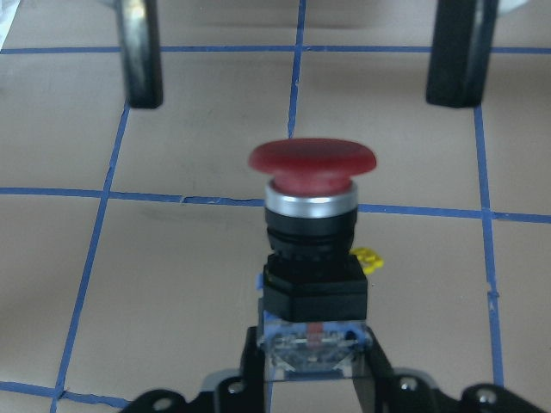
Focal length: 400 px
Work out how long the red cap at pixel (308, 167) is. Roughly is fine. Reply in plain English.
About 39 mm, I think.

For this image, determine the depth of the red cap at pixel (308, 167). Roughly is fine. Reply in plain English.
Looks like 120 mm.

